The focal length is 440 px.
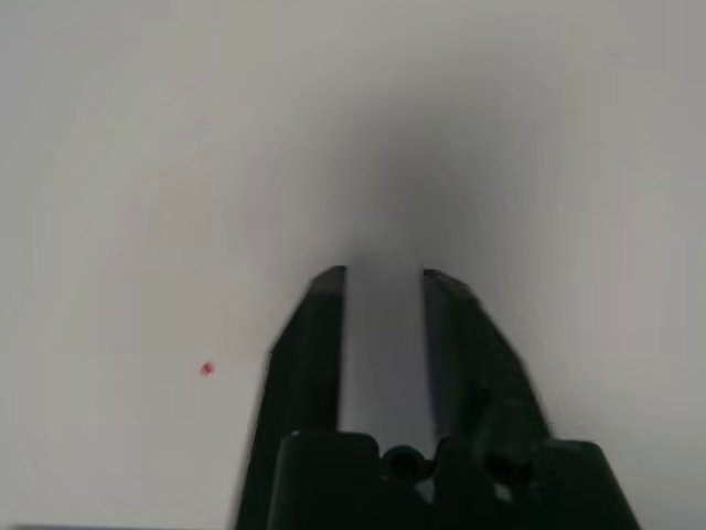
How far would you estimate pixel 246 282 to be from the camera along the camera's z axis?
0.15 meters

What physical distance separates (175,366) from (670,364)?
0.15m

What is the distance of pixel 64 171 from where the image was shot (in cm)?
17.2

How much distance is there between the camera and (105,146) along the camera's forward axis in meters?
0.17

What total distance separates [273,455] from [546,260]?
9.0cm

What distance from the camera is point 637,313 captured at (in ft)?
0.37

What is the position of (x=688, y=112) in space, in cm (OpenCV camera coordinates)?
(8.6, -3.9, 11.0)

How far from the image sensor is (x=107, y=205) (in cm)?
16.6

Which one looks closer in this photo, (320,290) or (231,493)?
(320,290)

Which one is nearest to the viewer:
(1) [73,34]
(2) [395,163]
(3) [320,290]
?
(3) [320,290]

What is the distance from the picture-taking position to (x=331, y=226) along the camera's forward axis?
0.14 meters

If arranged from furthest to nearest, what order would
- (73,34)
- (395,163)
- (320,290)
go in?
(73,34), (395,163), (320,290)

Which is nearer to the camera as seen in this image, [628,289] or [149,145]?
[628,289]

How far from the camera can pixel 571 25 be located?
0.12 m

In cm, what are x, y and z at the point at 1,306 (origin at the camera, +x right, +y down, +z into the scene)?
(-14.7, 1.7, 18.1)

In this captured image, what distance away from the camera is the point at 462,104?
0.13 meters

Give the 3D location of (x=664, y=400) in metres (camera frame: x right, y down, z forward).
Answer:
(0.081, 0.035, 0.112)

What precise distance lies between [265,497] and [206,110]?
13.0 centimetres

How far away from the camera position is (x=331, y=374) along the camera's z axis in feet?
0.27

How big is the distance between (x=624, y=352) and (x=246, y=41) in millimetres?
150

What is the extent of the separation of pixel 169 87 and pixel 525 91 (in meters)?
0.12

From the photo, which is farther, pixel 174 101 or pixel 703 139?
pixel 174 101

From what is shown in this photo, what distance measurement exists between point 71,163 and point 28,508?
143 millimetres
